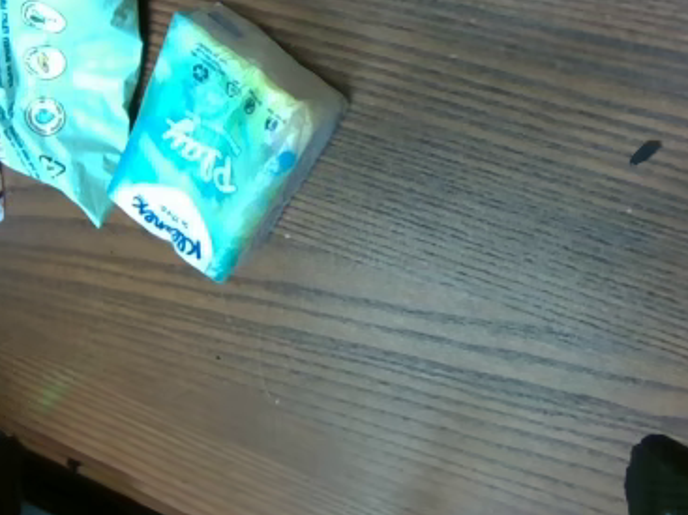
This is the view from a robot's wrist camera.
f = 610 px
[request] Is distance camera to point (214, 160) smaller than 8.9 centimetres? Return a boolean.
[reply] false
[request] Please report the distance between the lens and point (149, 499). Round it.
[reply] ~34 centimetres
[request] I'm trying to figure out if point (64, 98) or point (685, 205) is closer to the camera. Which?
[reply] point (685, 205)
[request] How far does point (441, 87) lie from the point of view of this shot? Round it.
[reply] ~17 centimetres
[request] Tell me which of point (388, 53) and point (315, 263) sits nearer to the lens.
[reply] point (388, 53)
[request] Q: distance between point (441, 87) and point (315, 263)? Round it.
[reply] ~8 centimetres
